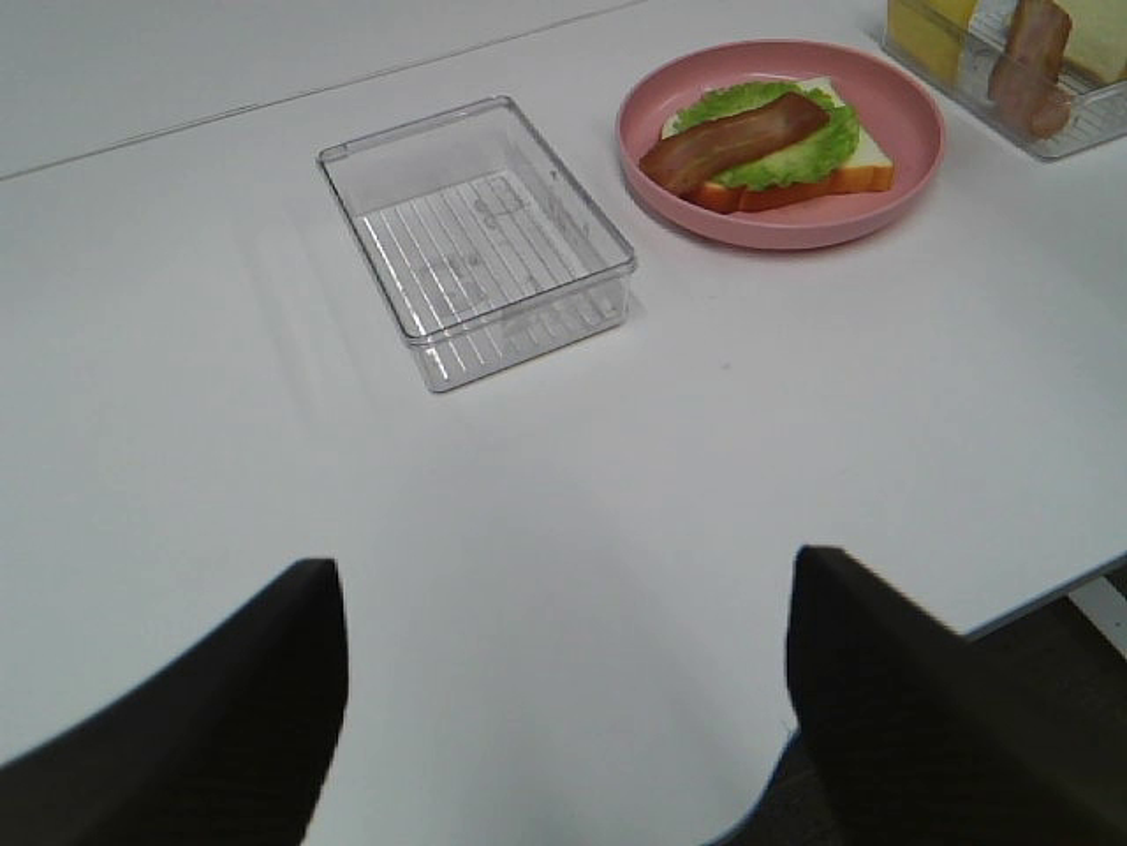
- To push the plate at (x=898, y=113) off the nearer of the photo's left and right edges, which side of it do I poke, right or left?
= left
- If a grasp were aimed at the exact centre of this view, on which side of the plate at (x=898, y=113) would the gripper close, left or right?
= left
